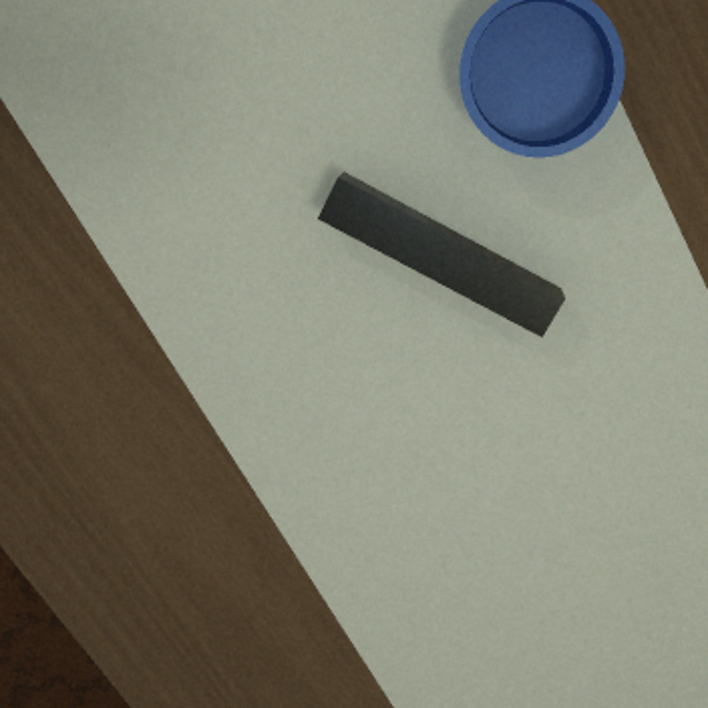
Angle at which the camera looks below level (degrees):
71°
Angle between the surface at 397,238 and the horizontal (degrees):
0°
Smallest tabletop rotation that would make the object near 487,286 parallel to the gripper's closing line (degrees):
27°
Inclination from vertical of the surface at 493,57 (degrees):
90°
